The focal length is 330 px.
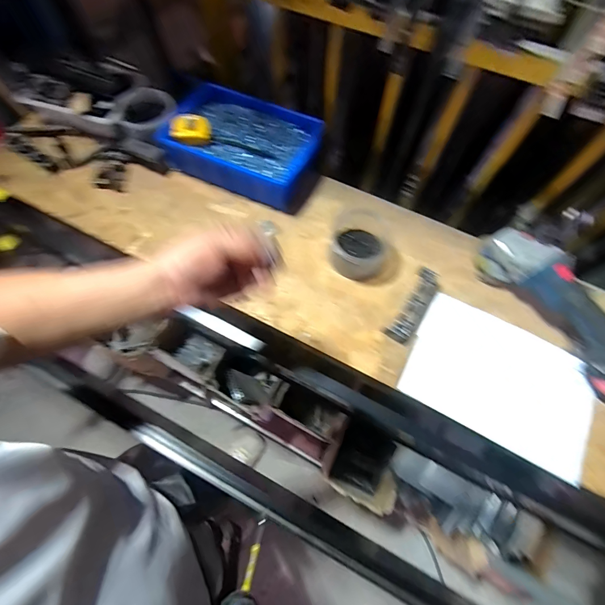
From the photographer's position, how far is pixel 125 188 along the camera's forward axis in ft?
2.44

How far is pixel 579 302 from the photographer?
52.0 centimetres

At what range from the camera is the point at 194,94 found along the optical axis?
2.439ft

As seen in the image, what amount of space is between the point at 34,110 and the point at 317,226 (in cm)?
76.9

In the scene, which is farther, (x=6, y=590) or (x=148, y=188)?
(x=148, y=188)

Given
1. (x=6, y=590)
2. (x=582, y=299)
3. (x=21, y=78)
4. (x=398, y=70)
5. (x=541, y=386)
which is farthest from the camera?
(x=21, y=78)

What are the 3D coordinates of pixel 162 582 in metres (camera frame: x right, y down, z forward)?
(-0.134, 0.267, 0.311)

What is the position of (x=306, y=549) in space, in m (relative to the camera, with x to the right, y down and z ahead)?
(0.015, 0.983, 1.294)

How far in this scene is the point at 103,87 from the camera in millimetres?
762

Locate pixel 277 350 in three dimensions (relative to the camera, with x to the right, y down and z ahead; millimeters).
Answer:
(-60, 116, 784)

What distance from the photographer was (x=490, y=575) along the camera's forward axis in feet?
3.13

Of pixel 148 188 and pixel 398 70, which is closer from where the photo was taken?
pixel 398 70

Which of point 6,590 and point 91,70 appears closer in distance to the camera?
point 6,590

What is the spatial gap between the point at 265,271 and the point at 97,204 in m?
0.58

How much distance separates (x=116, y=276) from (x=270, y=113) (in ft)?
1.94

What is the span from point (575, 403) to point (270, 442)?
111.4cm

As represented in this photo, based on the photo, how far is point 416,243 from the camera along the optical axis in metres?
0.67

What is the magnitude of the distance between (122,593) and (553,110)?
869 millimetres

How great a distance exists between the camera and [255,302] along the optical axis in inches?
24.53

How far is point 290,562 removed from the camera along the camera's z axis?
1.28 m

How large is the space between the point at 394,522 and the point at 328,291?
3.829ft

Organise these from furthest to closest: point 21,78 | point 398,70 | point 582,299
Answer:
1. point 21,78
2. point 398,70
3. point 582,299

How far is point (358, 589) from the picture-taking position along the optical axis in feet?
4.08
